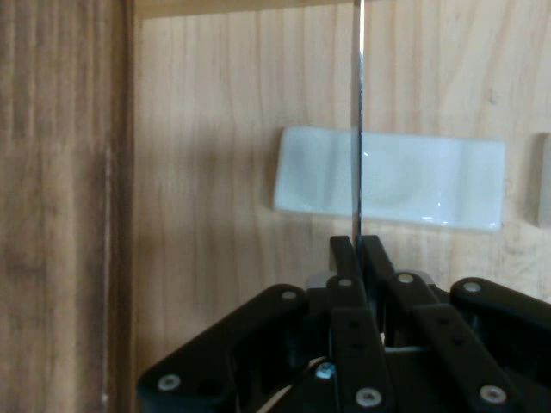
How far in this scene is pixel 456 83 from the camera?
0.254 metres

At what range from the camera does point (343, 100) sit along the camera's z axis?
0.852 feet

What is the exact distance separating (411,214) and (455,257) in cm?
3.5

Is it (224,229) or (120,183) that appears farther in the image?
(224,229)

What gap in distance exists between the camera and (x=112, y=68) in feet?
0.568

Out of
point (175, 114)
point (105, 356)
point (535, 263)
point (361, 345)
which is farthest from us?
point (175, 114)

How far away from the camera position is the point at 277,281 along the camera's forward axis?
0.263 meters

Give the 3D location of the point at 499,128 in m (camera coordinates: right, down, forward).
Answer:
(0.106, -0.037, 0.249)

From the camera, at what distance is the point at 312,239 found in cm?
26.0

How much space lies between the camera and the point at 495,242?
0.248m

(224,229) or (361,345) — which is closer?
(361,345)

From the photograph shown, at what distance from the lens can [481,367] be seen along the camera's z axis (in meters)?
0.099

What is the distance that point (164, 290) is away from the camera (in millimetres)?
274

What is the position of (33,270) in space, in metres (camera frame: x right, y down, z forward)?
(-0.080, 0.021, 0.174)

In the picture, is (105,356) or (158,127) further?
(158,127)

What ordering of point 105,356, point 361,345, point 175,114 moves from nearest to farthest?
point 361,345 → point 105,356 → point 175,114

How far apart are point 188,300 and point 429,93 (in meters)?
0.160

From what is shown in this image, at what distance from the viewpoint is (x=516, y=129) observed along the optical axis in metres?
0.247

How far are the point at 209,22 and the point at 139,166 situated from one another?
0.084m

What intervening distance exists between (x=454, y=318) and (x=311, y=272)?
144 mm

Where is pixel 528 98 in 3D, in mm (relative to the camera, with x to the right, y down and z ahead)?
(118, -51, 247)

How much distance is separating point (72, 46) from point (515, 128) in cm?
19.5

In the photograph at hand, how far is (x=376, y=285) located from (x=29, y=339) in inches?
4.51
